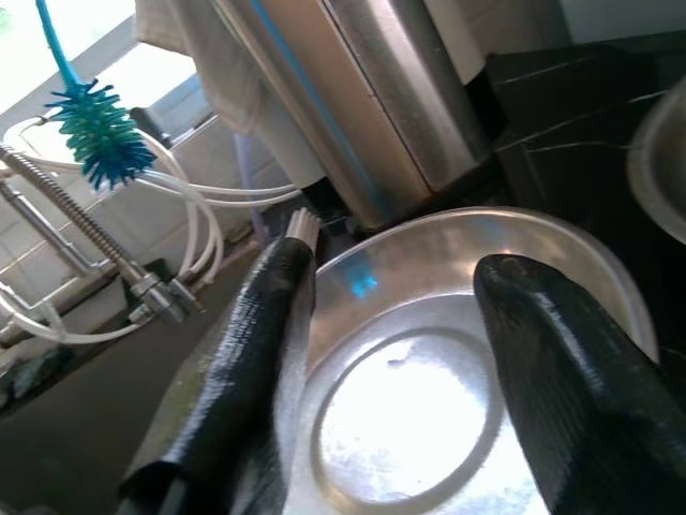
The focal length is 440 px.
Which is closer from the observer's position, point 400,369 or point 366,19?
point 400,369

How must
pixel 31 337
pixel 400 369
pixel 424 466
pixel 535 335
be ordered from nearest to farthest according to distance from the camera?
pixel 535 335
pixel 424 466
pixel 400 369
pixel 31 337

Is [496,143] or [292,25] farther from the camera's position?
[496,143]

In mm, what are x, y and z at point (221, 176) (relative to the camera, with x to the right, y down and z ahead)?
(-134, -84, 488)

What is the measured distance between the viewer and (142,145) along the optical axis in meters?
0.36

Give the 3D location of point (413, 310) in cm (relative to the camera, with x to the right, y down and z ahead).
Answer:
(3.9, 3.2, 22.6)

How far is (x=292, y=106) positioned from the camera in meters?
0.28

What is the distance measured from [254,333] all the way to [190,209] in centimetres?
46.5

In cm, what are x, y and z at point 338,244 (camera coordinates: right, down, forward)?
(-0.1, -0.5, 33.7)

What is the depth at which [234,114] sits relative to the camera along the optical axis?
1.178 feet

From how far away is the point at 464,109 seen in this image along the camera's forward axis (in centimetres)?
27.8

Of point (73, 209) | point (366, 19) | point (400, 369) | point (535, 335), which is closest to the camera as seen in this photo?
point (535, 335)

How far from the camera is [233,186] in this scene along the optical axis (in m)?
0.49

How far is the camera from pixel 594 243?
0.15 metres

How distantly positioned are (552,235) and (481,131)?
146mm

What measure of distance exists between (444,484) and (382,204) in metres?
0.18

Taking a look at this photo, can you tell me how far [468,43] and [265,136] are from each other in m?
0.18

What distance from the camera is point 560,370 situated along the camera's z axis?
6.3 centimetres

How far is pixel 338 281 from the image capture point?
244mm

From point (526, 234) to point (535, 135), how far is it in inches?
6.09

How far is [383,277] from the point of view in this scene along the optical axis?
0.24 metres

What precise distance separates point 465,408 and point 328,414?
0.233 feet

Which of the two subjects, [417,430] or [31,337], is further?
[31,337]
